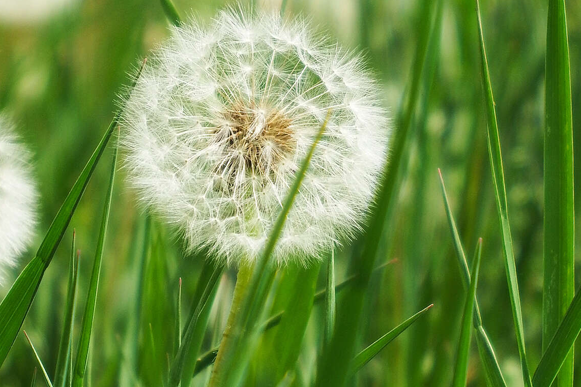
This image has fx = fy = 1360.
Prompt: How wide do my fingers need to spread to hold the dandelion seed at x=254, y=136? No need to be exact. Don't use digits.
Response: Forty-five millimetres.

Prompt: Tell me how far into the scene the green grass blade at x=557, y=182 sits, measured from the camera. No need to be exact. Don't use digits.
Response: Two hundred twelve millimetres.

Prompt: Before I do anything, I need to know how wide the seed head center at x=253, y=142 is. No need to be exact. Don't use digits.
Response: Fifteen millimetres.

